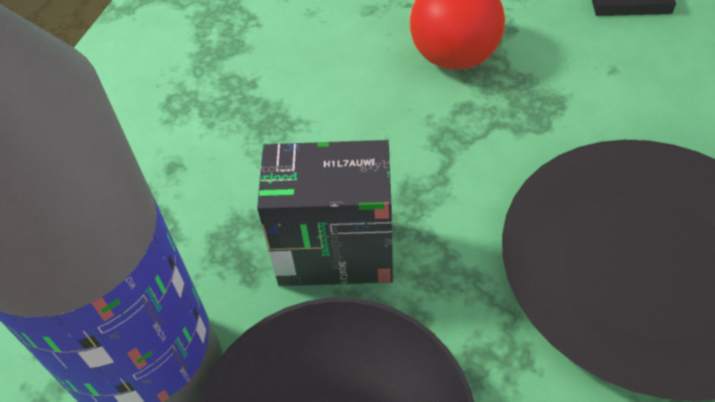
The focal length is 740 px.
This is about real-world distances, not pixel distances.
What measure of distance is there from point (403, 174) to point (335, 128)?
0.07 m

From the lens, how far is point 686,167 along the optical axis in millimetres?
521

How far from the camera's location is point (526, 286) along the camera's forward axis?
470mm

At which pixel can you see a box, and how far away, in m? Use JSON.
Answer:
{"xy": [327, 211], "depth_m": 0.424}

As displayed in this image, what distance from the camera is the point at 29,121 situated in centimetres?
25.0

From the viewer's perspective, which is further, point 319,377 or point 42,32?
point 319,377

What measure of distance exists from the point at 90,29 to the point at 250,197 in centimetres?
24.9

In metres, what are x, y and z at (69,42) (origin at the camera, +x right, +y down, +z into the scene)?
(-0.786, -0.432, 2.016)

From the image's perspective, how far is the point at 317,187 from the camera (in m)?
0.43

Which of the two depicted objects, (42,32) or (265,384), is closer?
(42,32)

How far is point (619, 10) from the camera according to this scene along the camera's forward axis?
2.061 feet

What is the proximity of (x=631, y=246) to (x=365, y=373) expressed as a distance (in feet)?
0.65

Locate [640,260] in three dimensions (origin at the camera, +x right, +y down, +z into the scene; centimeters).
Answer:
(18.6, 3.9, 48.7)

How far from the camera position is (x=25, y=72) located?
249 millimetres

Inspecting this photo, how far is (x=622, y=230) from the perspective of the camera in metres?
0.50

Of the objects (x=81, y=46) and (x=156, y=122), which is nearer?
(x=156, y=122)

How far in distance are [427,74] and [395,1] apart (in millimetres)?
96

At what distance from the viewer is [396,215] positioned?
0.52m
